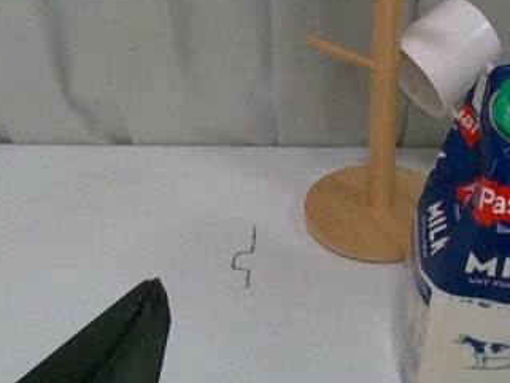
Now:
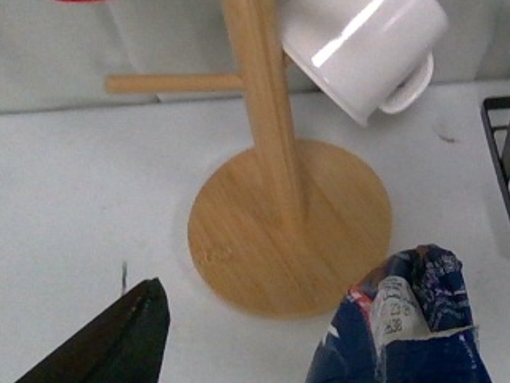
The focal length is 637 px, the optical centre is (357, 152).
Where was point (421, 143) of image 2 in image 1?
hidden
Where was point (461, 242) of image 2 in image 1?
hidden
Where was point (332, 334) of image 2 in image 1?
[440, 157]
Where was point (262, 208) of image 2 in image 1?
[359, 197]
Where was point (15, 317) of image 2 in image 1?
[173, 251]
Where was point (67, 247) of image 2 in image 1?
[211, 216]
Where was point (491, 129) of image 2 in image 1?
out of view
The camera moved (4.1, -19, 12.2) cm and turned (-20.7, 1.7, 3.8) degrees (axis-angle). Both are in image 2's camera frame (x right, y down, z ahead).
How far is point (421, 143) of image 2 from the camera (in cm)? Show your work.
Same point in image 1: hidden, so can't triangulate
Depth by eye: about 44.4 cm
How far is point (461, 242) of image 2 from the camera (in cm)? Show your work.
Same point in image 1: hidden, so can't triangulate
Depth by eye: about 39.6 cm
